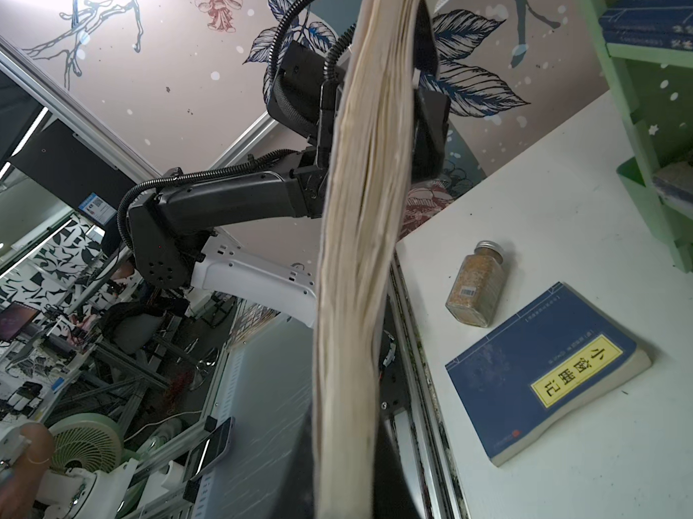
In terms of real-world dimensions, which object is larger, the jar or the book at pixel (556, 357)?
Options: the jar | the book
the book

Centring the jar horizontally in the frame: does it need to travel right or left?
Options: left | right
left

Could you work out how the book at pixel (556, 357) must move to reach the jar at pixel (479, 284), in terms of the camera's left/right, up/down and forward/back?
Options: right: 5.0 cm / down: 6.1 cm / forward: 9.1 cm | left: 5.0 cm / down: 6.1 cm / forward: 9.1 cm | left: 5.0 cm / up: 6.1 cm / forward: 9.1 cm | right: 5.0 cm / up: 6.1 cm / forward: 9.1 cm
left: 5.0 cm / up: 6.1 cm / forward: 9.1 cm

